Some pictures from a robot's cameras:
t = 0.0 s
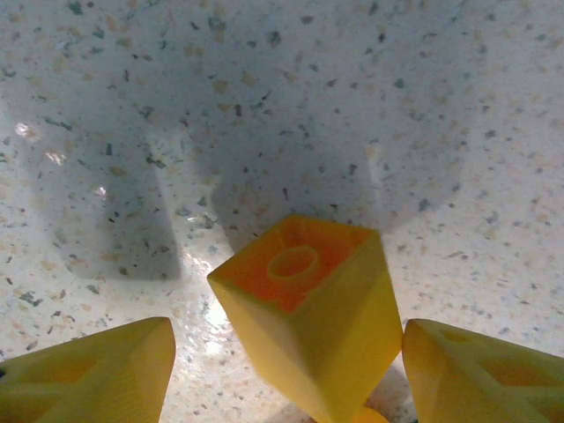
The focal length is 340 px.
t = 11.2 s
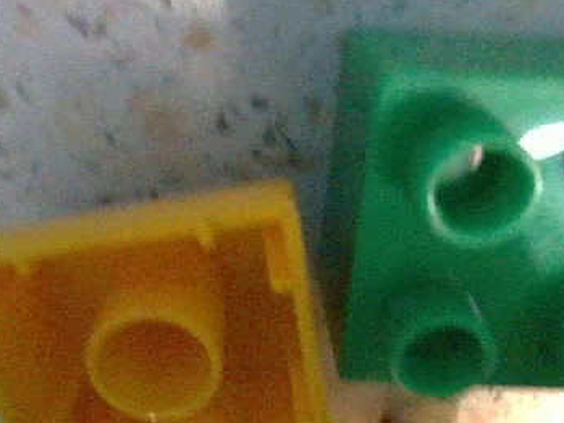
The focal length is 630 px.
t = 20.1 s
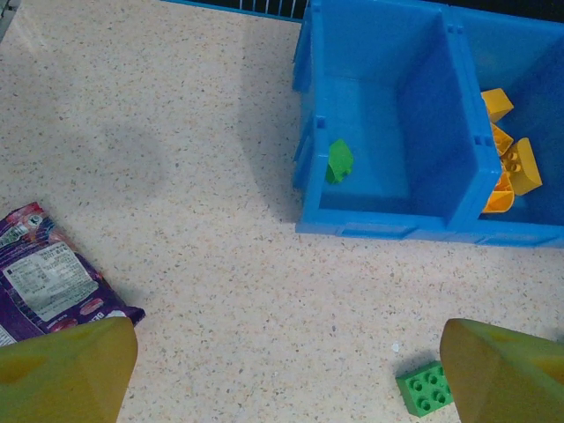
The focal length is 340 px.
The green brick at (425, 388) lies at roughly 304 millimeters from the camera.
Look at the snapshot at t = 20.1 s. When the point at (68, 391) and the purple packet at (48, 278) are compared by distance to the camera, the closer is the point at (68, 391).
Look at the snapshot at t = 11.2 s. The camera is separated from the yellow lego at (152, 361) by 64 millimeters.
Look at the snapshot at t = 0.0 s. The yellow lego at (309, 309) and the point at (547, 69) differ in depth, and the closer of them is the yellow lego at (309, 309).
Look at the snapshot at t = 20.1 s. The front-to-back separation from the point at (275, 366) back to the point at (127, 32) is 117 millimeters.
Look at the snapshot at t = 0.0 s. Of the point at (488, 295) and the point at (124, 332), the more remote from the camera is the point at (488, 295).
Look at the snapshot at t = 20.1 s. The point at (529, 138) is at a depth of 419 millimeters.
